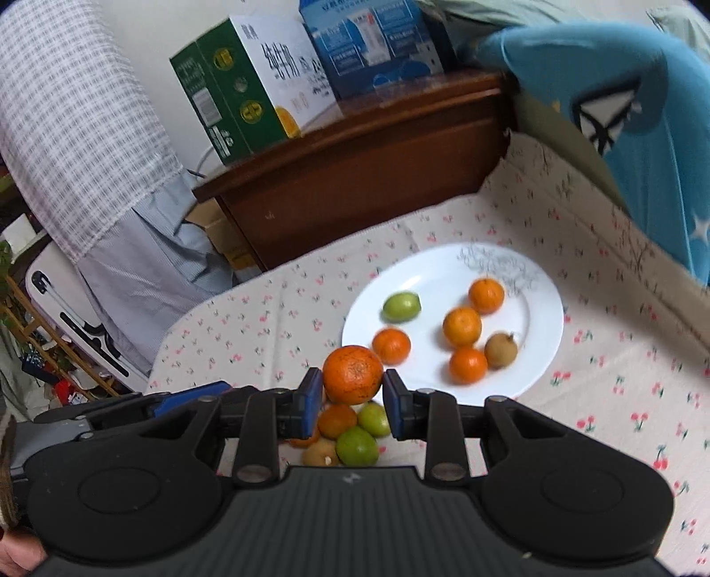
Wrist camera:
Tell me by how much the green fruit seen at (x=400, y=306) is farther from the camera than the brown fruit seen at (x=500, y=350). approximately 7.9 cm
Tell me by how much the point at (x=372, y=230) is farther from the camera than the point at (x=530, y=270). approximately 17.7 cm
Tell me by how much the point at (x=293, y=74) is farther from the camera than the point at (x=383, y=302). approximately 9.2 cm
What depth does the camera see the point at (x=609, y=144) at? approximately 18.0 cm
